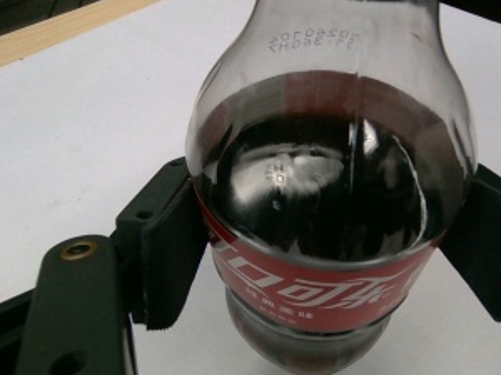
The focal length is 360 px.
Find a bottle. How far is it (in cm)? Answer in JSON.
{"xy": [331, 162], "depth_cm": 7.0}
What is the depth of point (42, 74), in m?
0.318
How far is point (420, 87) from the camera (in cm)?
7.1
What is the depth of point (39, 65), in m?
0.326
